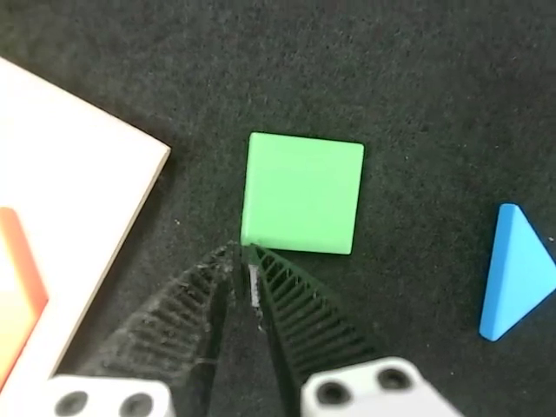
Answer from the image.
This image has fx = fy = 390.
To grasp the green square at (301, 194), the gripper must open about 4 cm.
